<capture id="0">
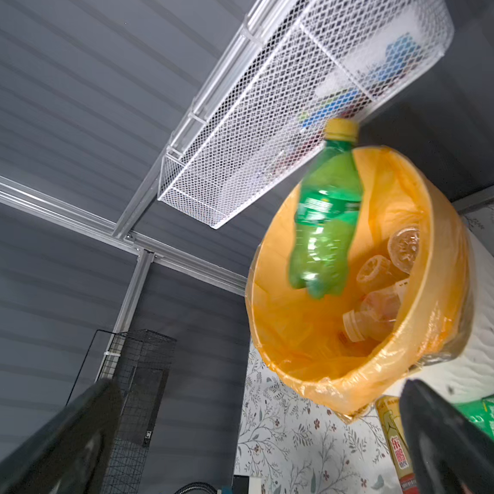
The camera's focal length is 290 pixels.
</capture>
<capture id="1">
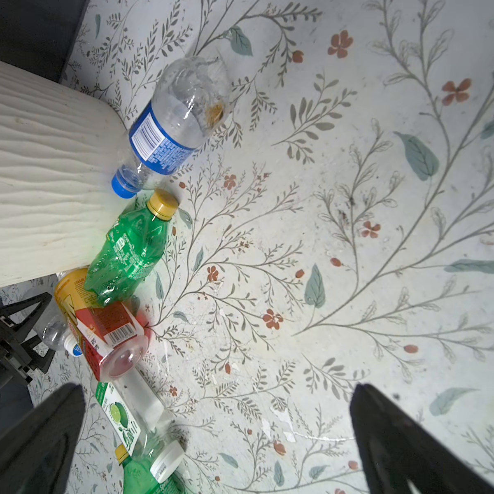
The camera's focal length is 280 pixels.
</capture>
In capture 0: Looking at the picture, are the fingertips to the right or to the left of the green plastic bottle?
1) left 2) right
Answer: 1)
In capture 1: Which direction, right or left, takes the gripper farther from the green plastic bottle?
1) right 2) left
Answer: 1)
